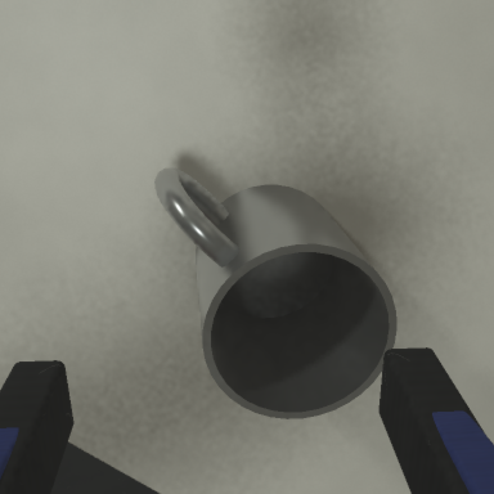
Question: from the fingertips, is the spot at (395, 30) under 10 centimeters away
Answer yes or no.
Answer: no

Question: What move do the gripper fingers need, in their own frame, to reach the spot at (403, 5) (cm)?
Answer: right: 8.0, up: 6.8 and forward: 17.7

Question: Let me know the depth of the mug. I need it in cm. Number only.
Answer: 29.3

